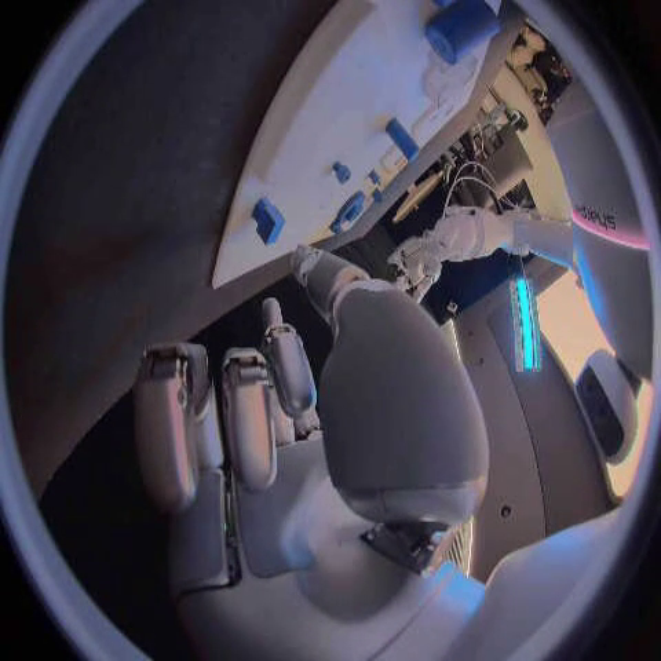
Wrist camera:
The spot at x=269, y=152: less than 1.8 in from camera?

no

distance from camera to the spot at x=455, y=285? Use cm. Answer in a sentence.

The estimated depth of the spot at x=455, y=285 from the camera is 233.2 cm.

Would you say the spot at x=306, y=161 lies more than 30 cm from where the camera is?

no

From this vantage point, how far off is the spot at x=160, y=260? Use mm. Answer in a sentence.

From the lens, the spot at x=160, y=260 is about 96 mm away.

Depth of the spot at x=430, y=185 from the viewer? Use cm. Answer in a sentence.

The depth of the spot at x=430, y=185 is 124.8 cm.

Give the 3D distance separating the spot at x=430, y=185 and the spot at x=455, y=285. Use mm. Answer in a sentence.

The distance separating the spot at x=430, y=185 and the spot at x=455, y=285 is roughly 1562 mm.

